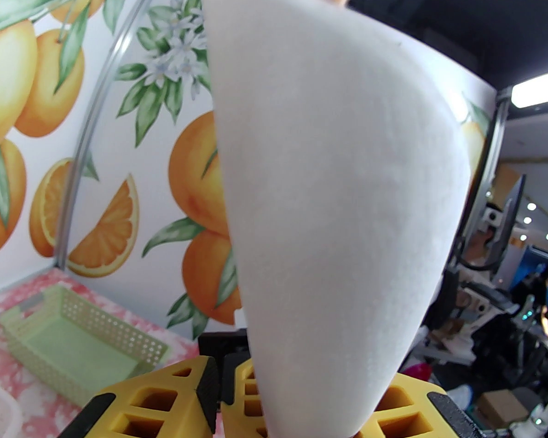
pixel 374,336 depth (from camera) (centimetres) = 5
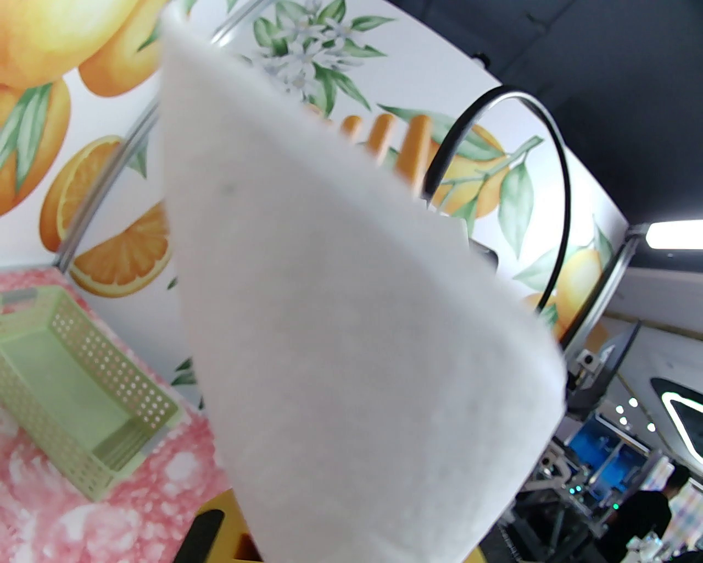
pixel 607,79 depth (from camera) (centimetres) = 197
